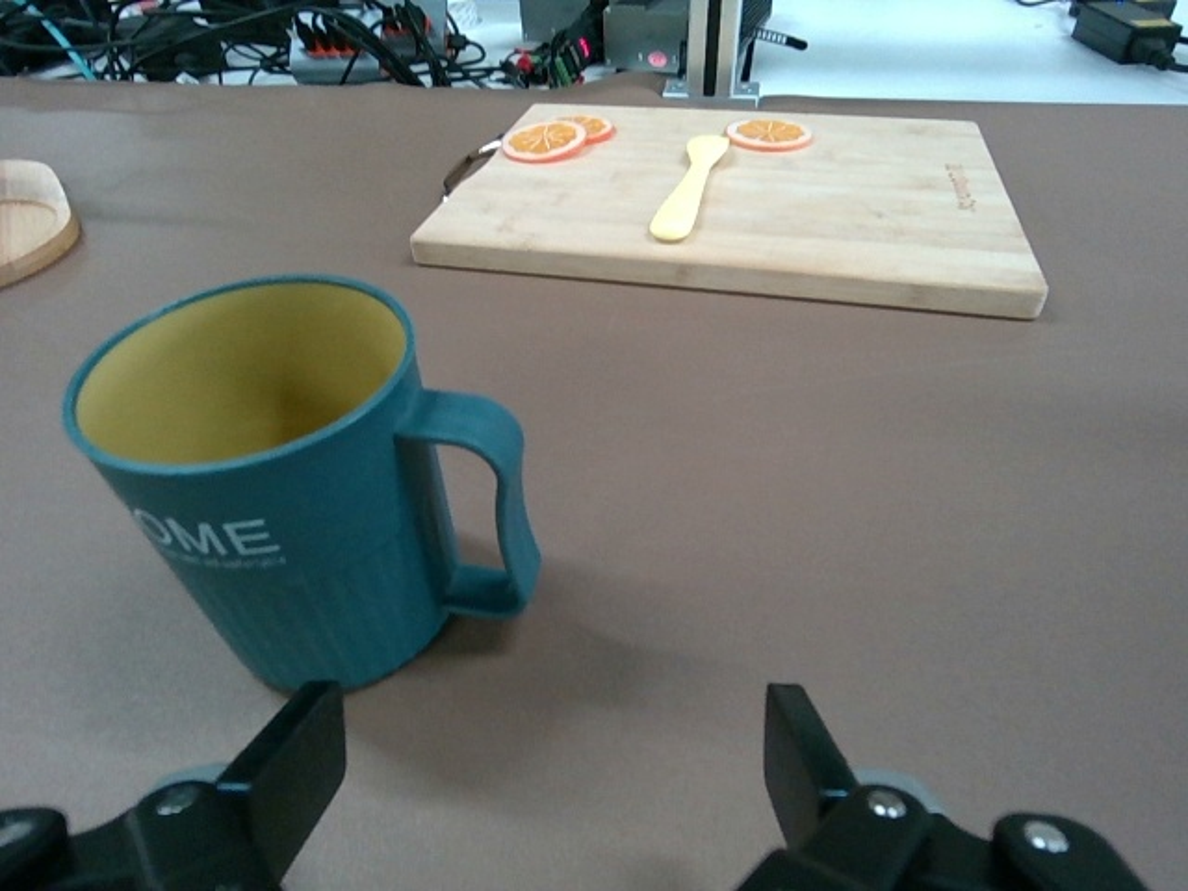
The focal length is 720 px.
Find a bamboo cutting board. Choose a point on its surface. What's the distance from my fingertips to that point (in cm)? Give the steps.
Where the fingertips would meet: pixel (554, 725), depth ~ 16.4 cm
Bamboo cutting board: pixel (884, 214), depth ~ 40.2 cm
Ahead = object depth - fingertip depth = 40.2 - 16.4 = 23.8 cm
Right of the fingertips ~ 17.0 cm
Down from the fingertips ~ -19.7 cm
Straight-line distance = sqrt(ahead**2 + right**2 + down**2) = sqrt(23.8**2 + 17.0**2 + (-19.7)**2) = 35.3 cm
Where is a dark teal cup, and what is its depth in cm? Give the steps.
Pixel: (262, 422)
Edges: (192, 297), (443, 626)
Apparent size = sqrt((443 - 192)**2 + (626 - 297)**2) = 414 px
Physical size ~ 12.0 cm
Distance from the camera = focal length * physical size / apparent size = 720 * 12.0 / 414 = 20.9 cm
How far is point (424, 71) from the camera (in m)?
0.703
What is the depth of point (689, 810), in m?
0.186
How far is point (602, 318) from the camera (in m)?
0.363
